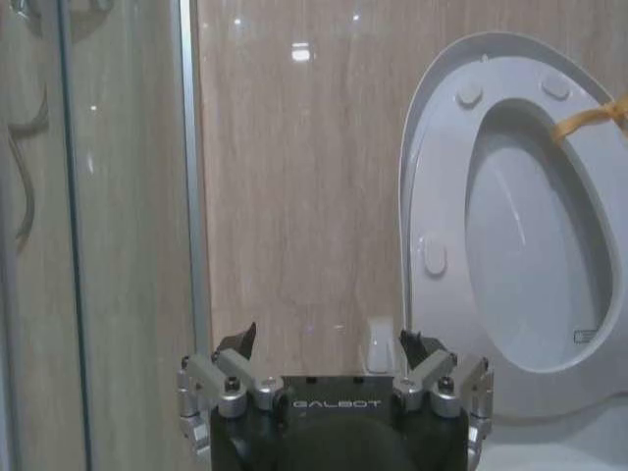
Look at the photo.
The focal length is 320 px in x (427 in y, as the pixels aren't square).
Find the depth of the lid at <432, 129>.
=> 47.2cm
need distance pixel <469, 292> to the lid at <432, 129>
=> 19.0cm
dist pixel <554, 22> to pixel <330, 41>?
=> 52.9cm
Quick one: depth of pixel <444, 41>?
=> 73.4cm
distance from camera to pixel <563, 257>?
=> 48.3cm
